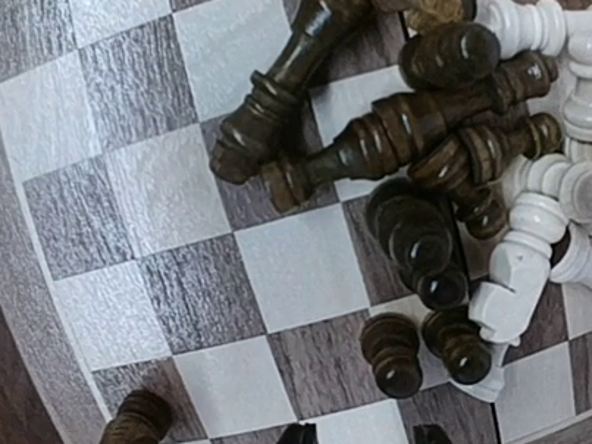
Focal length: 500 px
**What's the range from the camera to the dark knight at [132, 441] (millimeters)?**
Approximately 122 mm.

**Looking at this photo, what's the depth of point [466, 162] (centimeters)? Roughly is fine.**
About 11 cm.

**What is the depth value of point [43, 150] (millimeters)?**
That's 133 mm.

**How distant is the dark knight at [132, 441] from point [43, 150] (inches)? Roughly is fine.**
Roughly 3 in.

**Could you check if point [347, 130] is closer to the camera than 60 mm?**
no

